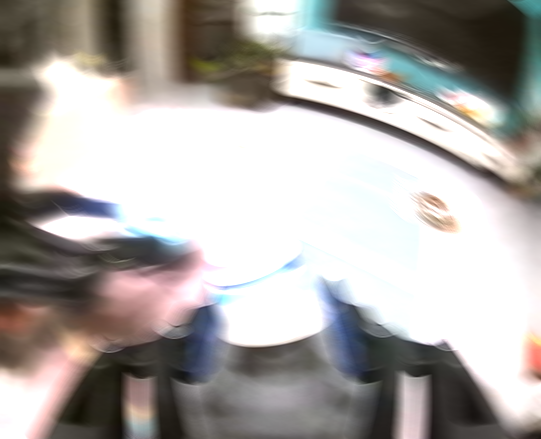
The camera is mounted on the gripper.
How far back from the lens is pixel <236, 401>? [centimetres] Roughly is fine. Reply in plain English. In camera coordinates, pixel <236, 401> has a depth of 11 cm.
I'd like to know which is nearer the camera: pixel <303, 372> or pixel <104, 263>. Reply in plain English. Measured from the camera, the closer of pixel <303, 372> and pixel <104, 263> is pixel <104, 263>.
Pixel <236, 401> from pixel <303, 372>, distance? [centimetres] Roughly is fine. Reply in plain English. A straight line from pixel <236, 401> to pixel <303, 372> would be 5 cm long.
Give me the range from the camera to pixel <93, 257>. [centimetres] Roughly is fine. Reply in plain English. Looking through the camera, pixel <93, 257> is about 9 cm away.
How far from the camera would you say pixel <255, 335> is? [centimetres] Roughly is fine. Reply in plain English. The camera depth at pixel <255, 335> is 9 cm.
